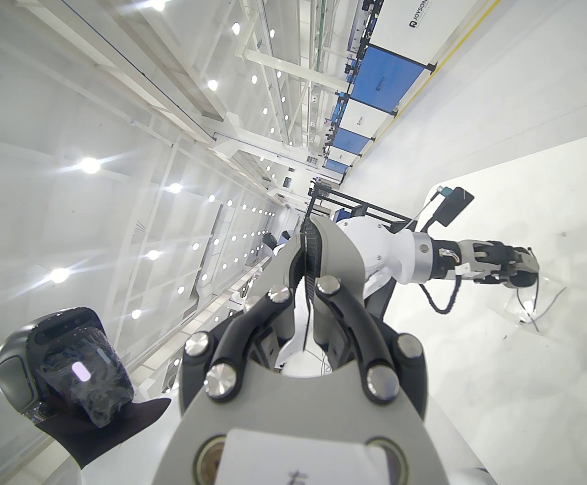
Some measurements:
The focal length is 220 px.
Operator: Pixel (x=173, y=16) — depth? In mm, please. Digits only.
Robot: 2771
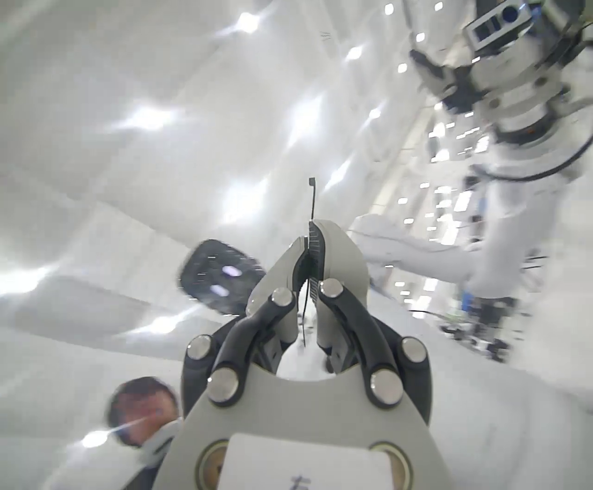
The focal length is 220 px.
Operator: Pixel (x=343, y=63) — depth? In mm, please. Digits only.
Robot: 4172
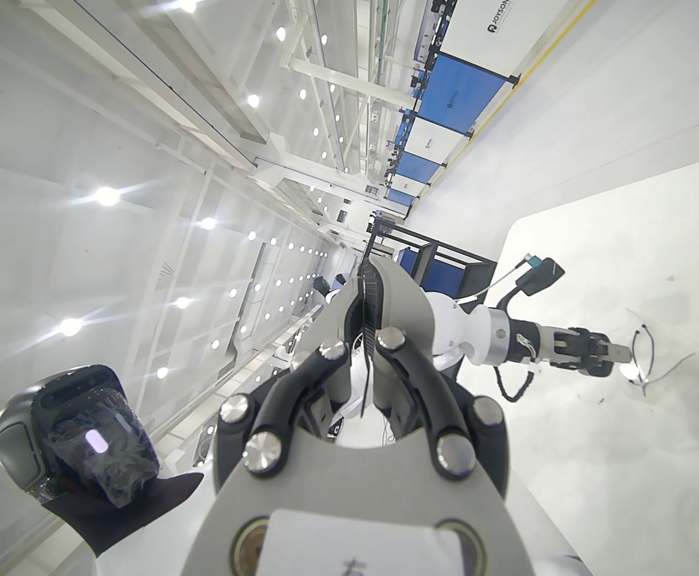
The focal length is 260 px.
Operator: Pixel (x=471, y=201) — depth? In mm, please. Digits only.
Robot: 3451
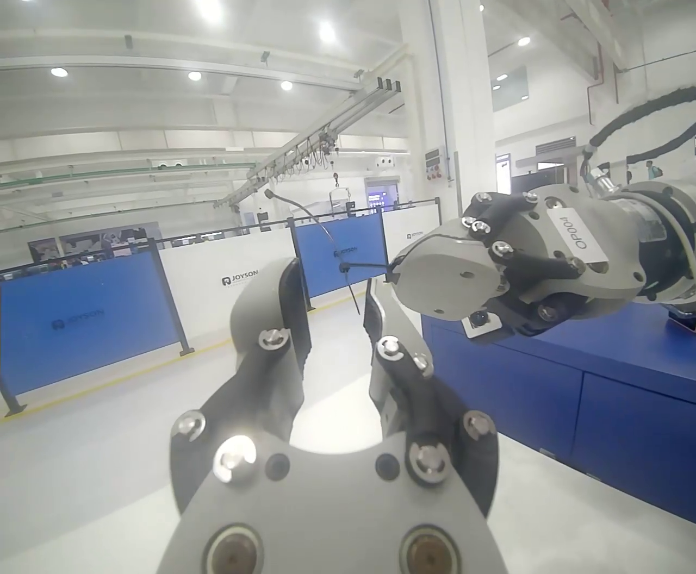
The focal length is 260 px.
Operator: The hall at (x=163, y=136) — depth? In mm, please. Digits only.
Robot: 4350
